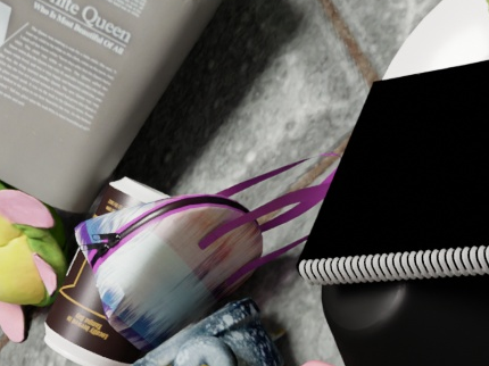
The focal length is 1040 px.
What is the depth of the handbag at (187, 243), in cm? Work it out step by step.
Endpoints: (90, 268), (332, 175)
Real span ≈ 16.0 cm
Span in the image = √((332 − 90)² + (268 − 175)²) = 259 px
Distance = focal length × real span ÷ span in the image = 1040 × 16.0 ÷ 259 = 64.2 cm
